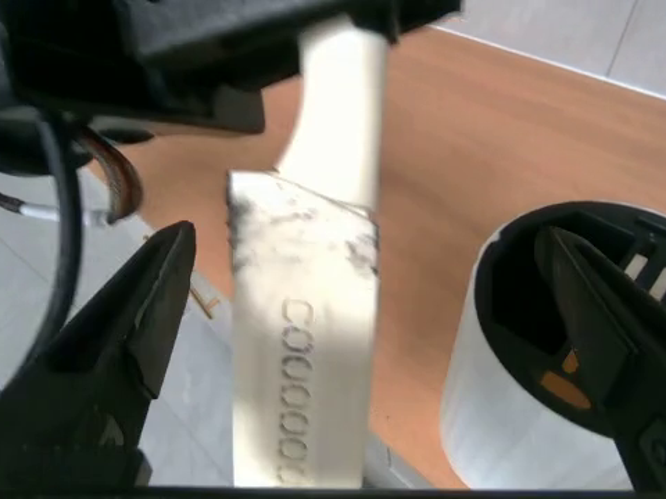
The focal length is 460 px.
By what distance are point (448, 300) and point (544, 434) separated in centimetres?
26.8

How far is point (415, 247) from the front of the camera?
0.527 meters

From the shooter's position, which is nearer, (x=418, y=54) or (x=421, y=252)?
(x=421, y=252)

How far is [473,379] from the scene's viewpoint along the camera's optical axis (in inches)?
10.46

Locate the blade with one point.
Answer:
(303, 402)

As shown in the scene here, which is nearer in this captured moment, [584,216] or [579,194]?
[584,216]

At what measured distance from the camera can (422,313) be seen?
18.68 inches

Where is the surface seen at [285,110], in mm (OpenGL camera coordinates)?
(-74, 215, -699)

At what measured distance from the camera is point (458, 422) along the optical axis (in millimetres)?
322

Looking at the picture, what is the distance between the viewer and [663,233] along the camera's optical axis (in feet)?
0.852

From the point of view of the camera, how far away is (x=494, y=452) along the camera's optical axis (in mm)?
270

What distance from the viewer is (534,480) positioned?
25.2 cm

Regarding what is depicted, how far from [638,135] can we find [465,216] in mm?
270

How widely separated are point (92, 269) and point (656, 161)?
1.127 metres

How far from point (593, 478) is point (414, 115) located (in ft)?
1.835

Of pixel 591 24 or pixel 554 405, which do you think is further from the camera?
pixel 591 24

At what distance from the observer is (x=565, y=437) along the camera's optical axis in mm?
207

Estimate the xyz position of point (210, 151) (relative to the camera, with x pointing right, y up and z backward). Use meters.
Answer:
(-0.188, 0.150, -0.695)
